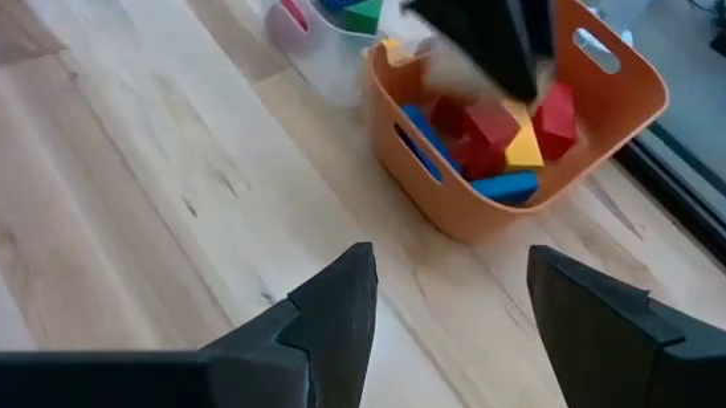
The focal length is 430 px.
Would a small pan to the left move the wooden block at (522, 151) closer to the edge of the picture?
Yes.
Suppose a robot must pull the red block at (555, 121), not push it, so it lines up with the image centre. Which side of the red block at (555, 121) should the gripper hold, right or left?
Left.
